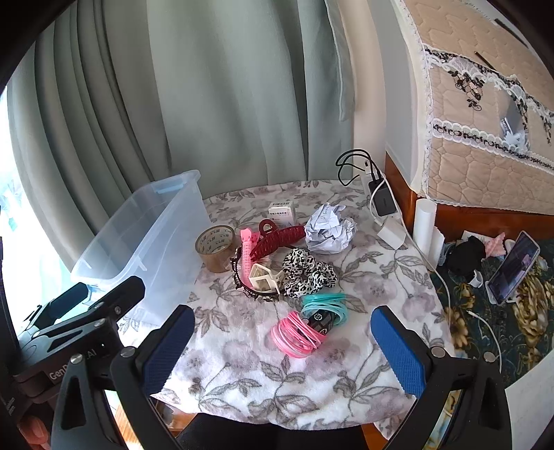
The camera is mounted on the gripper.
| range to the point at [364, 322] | 0.277 m |
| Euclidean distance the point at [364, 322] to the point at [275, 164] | 0.429 m |
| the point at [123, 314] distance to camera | 0.103 m |
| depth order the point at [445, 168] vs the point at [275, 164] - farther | the point at [275, 164] |
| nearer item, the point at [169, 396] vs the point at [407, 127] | the point at [169, 396] |
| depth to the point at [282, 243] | 0.387 m |
